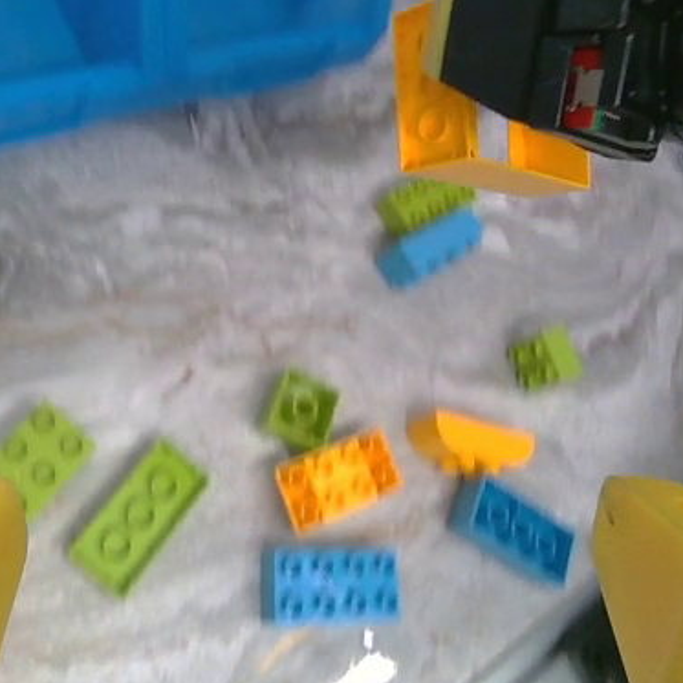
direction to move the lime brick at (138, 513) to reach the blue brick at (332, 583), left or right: right
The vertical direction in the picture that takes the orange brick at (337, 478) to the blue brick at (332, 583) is down.
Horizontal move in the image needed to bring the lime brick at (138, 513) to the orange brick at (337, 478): right.
